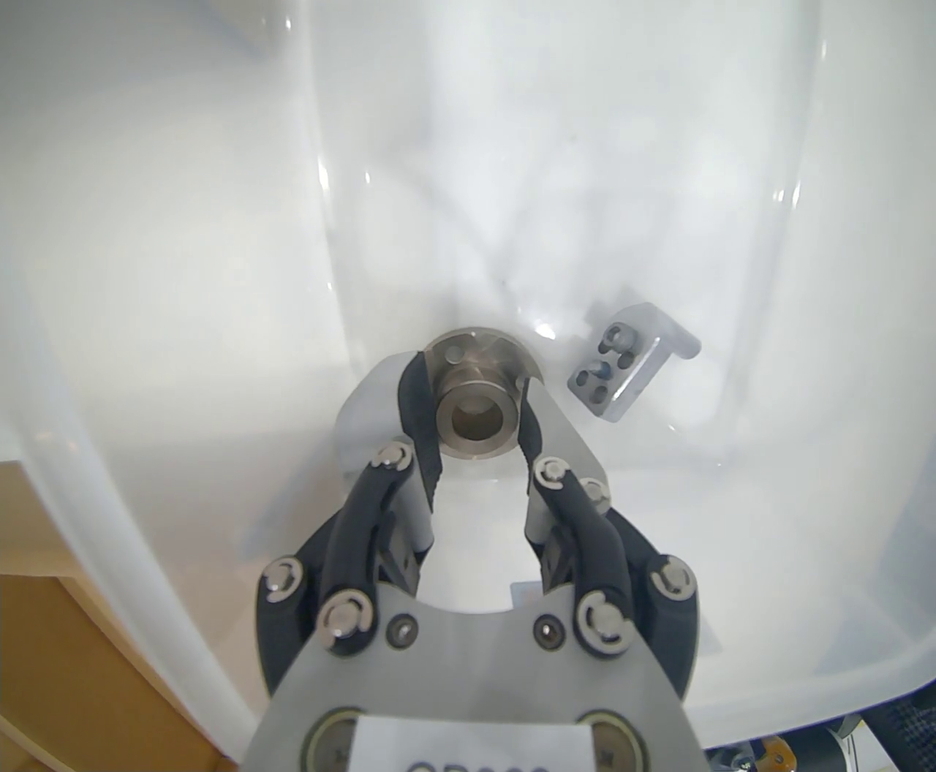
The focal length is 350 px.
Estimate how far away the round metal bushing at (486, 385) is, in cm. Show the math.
Real size ~ 5.0 cm
Edge pixels: (477, 328), (497, 454)
Size in the image = sqrt((497 - 477)**2 + (454 - 328)**2) = 128 px
Depth = focal length * real size / size in the image = 350 * 5.0 / 128 = 13.7 cm
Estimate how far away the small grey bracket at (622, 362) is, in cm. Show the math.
Real size ~ 4.3 cm
Edge pixels: (579, 398), (673, 320)
Size in the image = sqrt((673 - 579)**2 + (398 - 320)**2) = 122 px
Depth = focal length * real size / size in the image = 350 * 4.3 / 122 = 12.3 cm
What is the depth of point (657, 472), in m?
0.166
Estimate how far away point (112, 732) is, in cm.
19.8
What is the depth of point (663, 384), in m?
0.152
